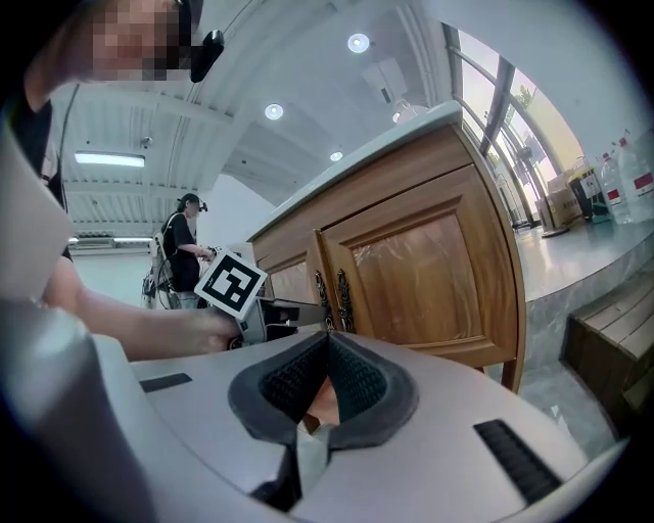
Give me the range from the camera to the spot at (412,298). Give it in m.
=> approximately 0.22 m
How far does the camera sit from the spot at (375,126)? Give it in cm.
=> approximately 484 cm
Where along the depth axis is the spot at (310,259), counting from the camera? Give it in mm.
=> approximately 326 mm
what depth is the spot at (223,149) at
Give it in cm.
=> approximately 180 cm
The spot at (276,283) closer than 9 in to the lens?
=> no
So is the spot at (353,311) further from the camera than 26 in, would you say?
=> no
